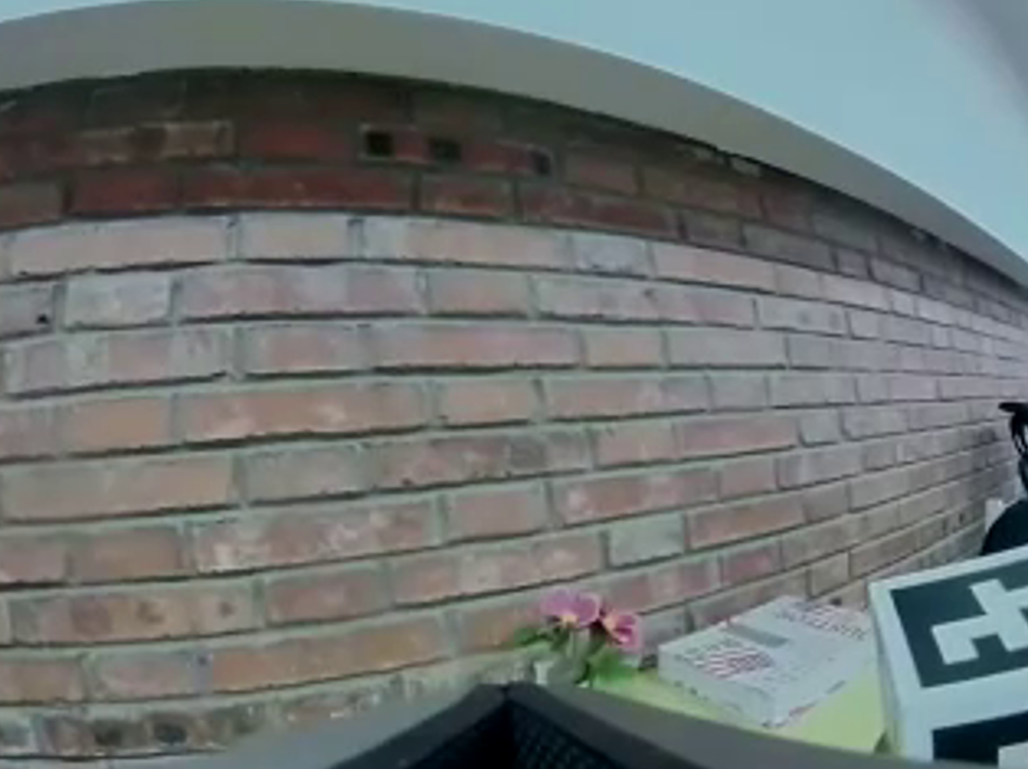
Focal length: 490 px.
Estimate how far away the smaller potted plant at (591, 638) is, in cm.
43.7
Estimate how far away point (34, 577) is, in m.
0.359
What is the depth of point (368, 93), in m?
0.475
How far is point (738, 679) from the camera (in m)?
0.434
